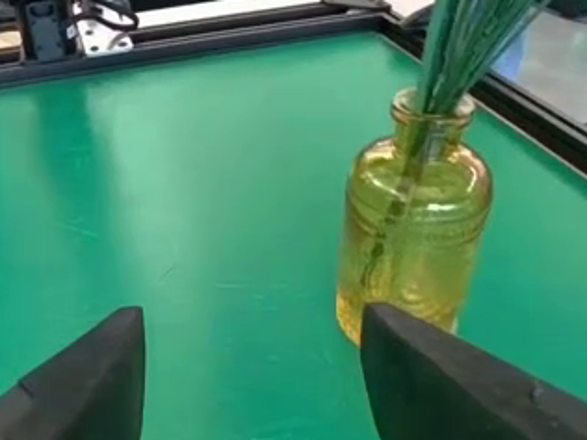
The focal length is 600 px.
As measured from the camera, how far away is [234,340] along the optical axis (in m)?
0.324

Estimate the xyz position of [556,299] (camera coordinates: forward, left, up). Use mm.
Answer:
(362, -142, -45)

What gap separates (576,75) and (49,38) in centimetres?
245.1

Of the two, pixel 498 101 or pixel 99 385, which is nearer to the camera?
pixel 99 385

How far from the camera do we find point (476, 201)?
262mm

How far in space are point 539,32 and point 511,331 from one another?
2942 mm

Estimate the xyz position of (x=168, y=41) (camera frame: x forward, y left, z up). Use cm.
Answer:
(63.5, 13.5, 19.0)

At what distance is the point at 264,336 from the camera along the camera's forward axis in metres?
0.328

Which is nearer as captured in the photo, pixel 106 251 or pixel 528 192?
pixel 106 251

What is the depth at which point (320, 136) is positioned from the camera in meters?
0.507

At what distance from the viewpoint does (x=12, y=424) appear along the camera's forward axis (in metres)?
0.059

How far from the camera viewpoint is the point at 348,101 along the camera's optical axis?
1.837 ft

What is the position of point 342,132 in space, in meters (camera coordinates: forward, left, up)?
(0.513, -0.038, 0.072)

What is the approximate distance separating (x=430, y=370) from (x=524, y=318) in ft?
0.940

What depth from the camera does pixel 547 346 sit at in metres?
0.334

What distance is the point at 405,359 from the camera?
9.0 cm

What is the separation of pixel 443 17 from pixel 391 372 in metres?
0.175

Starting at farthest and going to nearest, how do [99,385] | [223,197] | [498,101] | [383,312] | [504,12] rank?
[498,101]
[223,197]
[504,12]
[383,312]
[99,385]

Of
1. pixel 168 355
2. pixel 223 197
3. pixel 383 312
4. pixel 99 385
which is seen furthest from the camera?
pixel 223 197

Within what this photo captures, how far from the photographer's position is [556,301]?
0.361 m

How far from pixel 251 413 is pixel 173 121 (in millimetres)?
309

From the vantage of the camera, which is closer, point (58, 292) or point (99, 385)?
point (99, 385)

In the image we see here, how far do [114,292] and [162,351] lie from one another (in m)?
0.057
